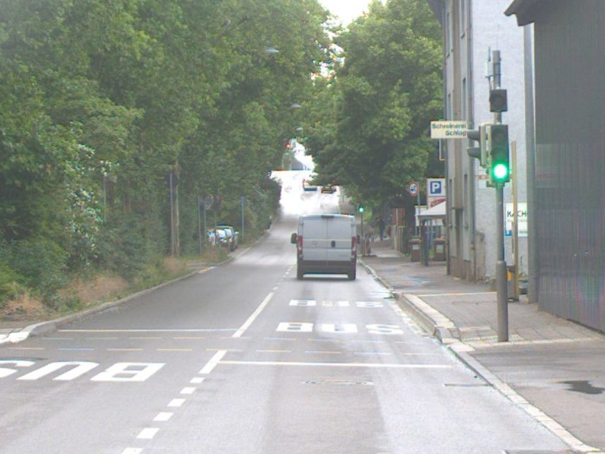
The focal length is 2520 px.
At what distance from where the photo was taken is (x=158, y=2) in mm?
55255

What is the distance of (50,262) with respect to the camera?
4774cm

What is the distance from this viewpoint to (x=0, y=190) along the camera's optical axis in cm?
4703

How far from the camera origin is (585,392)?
25630 millimetres

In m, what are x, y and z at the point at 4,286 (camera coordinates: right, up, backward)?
(-5.22, -1.04, -44.20)

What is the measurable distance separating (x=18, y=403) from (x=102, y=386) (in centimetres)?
272

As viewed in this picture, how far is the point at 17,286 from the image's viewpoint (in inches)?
1742

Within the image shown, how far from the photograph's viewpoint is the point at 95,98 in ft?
194

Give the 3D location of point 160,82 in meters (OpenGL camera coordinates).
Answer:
(-3.87, 3.92, -68.77)

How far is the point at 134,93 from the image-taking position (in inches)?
2691

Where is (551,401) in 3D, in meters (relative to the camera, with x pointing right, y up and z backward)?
(2.48, -1.72, -24.96)

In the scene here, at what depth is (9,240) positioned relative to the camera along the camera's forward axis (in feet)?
157

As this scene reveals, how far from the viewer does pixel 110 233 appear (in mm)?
55209
